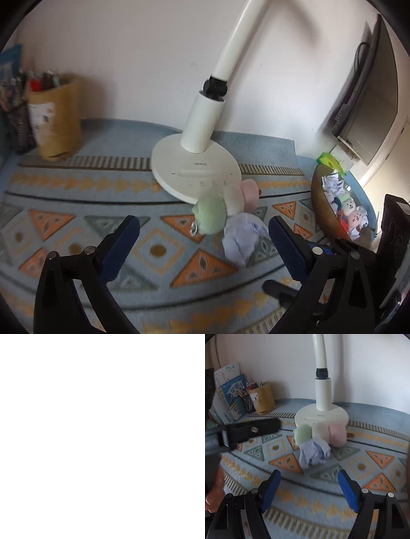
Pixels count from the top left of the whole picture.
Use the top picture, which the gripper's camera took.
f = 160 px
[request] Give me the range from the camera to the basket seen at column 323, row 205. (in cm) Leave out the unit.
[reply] 23.0
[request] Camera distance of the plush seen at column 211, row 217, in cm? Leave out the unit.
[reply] 17.3
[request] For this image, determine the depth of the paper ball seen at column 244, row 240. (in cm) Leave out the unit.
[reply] 16.2
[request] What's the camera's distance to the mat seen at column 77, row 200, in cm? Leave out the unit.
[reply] 15.3
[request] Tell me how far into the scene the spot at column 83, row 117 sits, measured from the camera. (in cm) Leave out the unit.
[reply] 23.2
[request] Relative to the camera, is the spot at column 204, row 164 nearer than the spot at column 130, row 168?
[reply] No.
